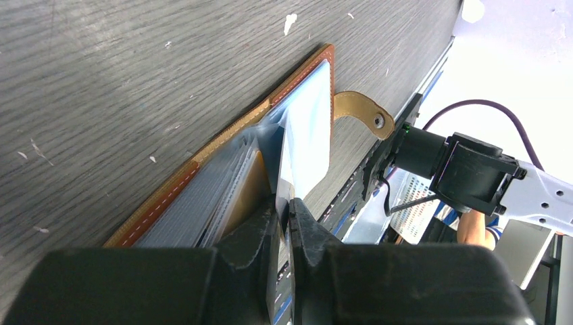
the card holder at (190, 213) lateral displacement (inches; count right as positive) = -1.2
